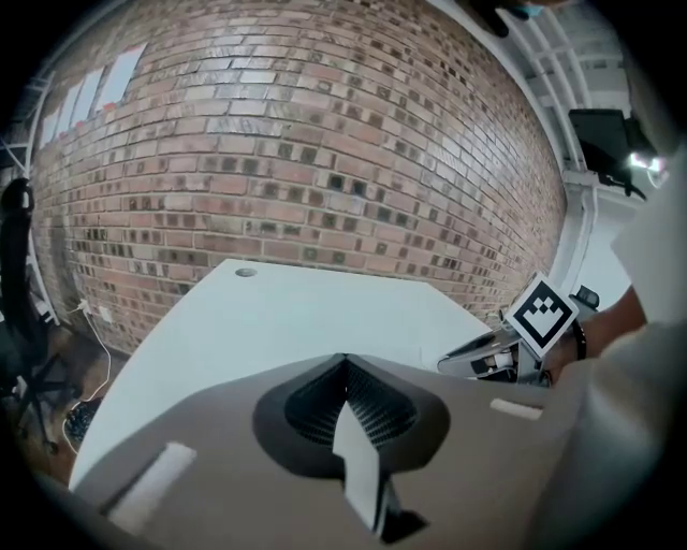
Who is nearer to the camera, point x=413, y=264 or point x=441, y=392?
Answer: point x=441, y=392
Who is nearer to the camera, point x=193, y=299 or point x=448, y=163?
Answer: point x=193, y=299
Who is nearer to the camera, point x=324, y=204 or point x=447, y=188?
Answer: point x=324, y=204
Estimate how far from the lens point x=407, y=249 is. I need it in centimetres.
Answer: about 61.3 centimetres
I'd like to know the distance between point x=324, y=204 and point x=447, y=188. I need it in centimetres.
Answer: about 50.6 centimetres
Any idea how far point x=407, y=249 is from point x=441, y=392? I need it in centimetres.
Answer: about 62.2 centimetres
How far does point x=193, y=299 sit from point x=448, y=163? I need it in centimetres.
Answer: about 90.5 centimetres
